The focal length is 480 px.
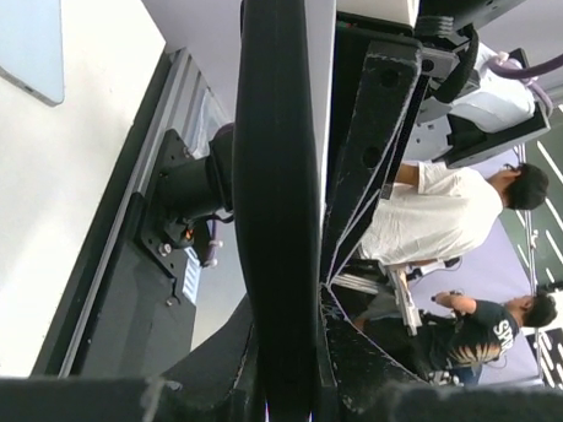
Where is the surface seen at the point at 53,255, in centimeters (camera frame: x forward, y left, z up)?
(36.8, 17.3, -3.4)

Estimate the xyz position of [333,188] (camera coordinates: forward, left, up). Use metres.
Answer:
(0.208, -0.022, 0.010)

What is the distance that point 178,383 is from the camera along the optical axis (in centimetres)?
7.2

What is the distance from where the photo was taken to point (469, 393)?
0.104 feet

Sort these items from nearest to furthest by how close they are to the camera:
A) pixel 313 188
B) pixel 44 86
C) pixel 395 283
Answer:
pixel 313 188 < pixel 44 86 < pixel 395 283

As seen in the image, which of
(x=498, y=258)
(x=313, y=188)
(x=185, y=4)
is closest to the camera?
(x=313, y=188)

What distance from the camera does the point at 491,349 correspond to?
9.057 feet

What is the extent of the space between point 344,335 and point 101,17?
21.69 inches

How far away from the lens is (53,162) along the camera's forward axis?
40.1cm

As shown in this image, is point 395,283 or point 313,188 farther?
point 395,283

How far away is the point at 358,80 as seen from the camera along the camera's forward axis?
0.202 metres

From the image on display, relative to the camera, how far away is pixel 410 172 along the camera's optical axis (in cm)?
210.4

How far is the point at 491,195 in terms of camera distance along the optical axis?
2065 mm

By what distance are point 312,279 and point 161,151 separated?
520 mm

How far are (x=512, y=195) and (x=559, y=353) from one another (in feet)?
8.704

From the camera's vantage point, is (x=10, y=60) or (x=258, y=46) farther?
(x=10, y=60)

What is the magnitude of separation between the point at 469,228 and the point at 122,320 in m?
1.884

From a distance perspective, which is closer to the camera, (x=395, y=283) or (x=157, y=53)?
(x=157, y=53)

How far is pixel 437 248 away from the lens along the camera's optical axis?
6.930 ft

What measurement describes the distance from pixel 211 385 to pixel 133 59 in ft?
1.909

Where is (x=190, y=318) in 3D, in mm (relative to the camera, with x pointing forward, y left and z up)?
(520, 98, -117)

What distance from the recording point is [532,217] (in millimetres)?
4028

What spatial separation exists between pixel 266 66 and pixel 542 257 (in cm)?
454.4
